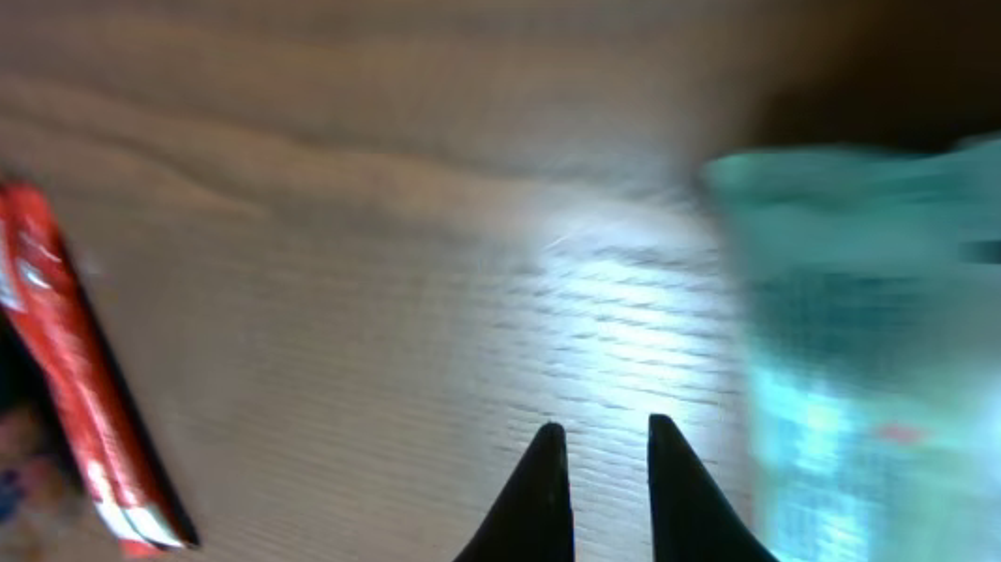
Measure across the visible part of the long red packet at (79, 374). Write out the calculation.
Real span ≈ 2.3 cm
Edges: (50, 387), (110, 361)
Apparent span = √((110 - 50)² + (387 - 361)²) = 65 px
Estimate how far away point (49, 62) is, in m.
0.157
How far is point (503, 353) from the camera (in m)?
0.146
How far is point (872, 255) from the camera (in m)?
0.103
